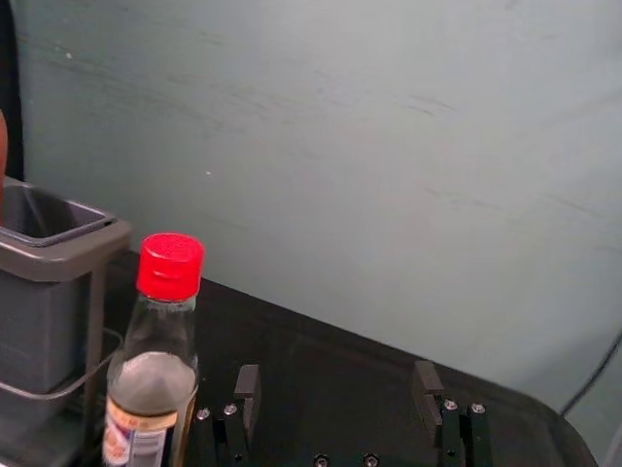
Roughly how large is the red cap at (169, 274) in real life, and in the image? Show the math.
True size ≈ 3.3 cm
Edge pixels: (166, 301), (174, 233)
Size in the image = sqrt((174 - 166)^2 + (301 - 233)^2) = 68 px
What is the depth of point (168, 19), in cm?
67.5
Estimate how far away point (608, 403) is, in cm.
73.8
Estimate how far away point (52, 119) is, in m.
0.787
